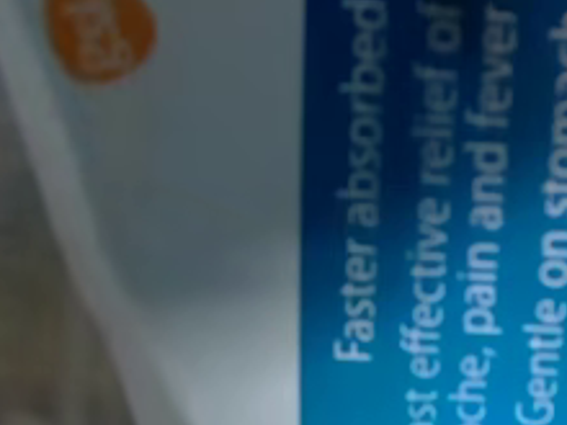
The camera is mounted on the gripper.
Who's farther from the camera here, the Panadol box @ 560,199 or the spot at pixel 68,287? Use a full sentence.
Of the Panadol box @ 560,199 and the spot at pixel 68,287, the more remote from the camera is the spot at pixel 68,287.

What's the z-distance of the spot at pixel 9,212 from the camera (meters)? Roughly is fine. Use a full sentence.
The estimated depth of the spot at pixel 9,212 from the camera is 0.20 metres.

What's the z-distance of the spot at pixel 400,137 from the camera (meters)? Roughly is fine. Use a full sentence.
Relative to the camera, the spot at pixel 400,137 sits at a depth of 0.05 metres.

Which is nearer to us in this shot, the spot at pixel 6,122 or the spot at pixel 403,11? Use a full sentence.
Looking at the spot at pixel 6,122 and the spot at pixel 403,11, the camera sits closer to the spot at pixel 403,11.

